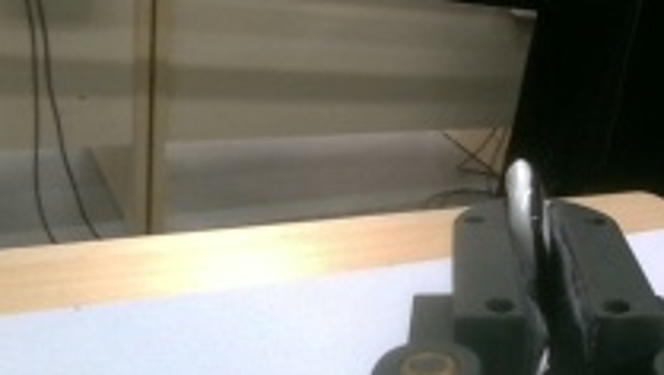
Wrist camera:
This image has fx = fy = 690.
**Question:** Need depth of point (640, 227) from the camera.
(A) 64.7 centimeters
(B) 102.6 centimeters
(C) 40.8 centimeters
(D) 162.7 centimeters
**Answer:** (A)

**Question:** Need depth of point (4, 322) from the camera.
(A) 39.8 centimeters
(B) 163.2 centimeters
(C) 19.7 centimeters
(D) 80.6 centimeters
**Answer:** (A)

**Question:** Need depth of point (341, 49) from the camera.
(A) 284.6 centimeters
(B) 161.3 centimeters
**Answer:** (B)

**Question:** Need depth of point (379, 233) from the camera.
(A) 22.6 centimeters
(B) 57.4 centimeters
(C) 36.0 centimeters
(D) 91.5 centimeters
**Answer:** (B)

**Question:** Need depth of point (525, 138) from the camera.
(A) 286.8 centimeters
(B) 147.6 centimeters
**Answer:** (B)

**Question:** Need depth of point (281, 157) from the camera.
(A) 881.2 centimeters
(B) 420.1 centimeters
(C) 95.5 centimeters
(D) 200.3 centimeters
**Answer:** (D)

